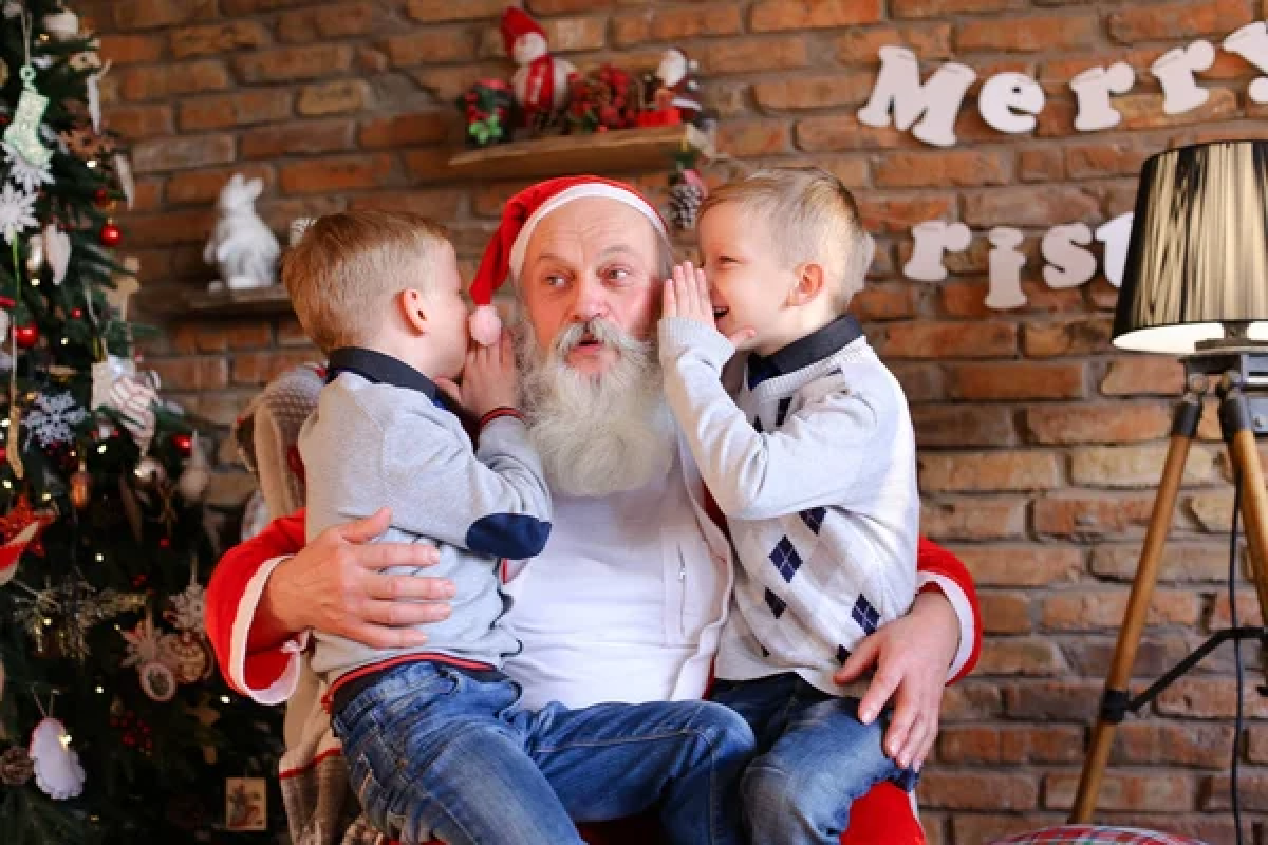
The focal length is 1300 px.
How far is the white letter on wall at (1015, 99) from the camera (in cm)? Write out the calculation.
Edges: (978, 103), (1044, 103)
Physical size ~ 16.2 cm
Size in pixels = 1044 - 978 = 66 px
Distance from the camera = focal length * physical size / size in pixels = 1300 * 16.2 / 66 = 319.1 cm
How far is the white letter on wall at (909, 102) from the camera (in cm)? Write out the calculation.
Edges: (858, 110), (956, 140)
Physical size ~ 25.5 cm
Size in pixels = sqrt((956 - 858)**2 + (140 - 110)**2) = 102 px
Distance from the camera = focal length * physical size / size in pixels = 1300 * 25.5 / 102 = 325.0 cm
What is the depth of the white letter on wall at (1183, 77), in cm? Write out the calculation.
Edges: (1181, 46), (1181, 114)
Physical size ~ 15.8 cm
Size in pixels = 114 - 46 = 68 px
Distance from the camera = focal length * physical size / size in pixels = 1300 * 15.8 / 68 = 302.1 cm
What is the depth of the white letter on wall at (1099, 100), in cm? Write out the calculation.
Edges: (1102, 66), (1102, 129)
Physical size ~ 15.2 cm
Size in pixels = 129 - 66 = 63 px
Distance from the camera = focal length * physical size / size in pixels = 1300 * 15.2 / 63 = 313.7 cm
